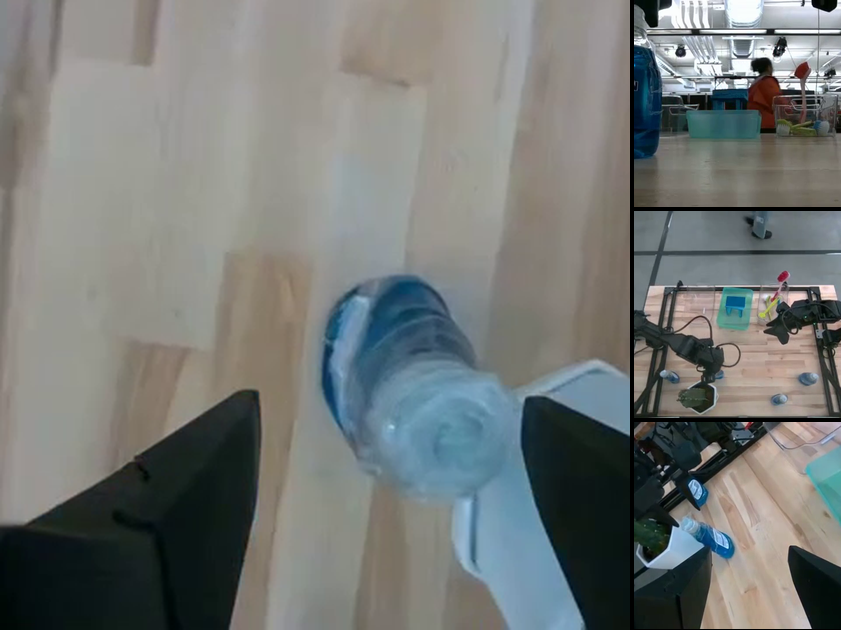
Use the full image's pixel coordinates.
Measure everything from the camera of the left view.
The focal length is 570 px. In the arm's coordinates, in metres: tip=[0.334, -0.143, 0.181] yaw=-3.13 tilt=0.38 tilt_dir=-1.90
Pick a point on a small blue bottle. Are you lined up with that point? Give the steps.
Small blue bottle: pixel (399, 389)
Spot straight below the gripper: (385, 407)
Gap right in the picture ≈ 0.004 m
Gap up in the picture ≈ 0.004 m
Picture right, in the arm's axes = (cos(yaw), sin(yaw)) = (cos(-3.13), sin(-3.13)) = (-1.000, -0.012)
Picture up, in the arm's axes = (-sin(yaw), cos(yaw)) = (0.012, -1.000)
Move = gap right × picture right + gap up × picture up = 0.004 × (-1.000, -0.012) + 0.004 × (0.012, -1.000) = (-0.004, -0.004) m
Target = tip + move = (0.334, -0.143) + (-0.004, -0.004) = (0.330, -0.147) m
Distance to move = √((-0.004)² + (-0.004)²) = 0.006 m
Lined up (within 0.02 m)? 0.006 < 0.02, so yes
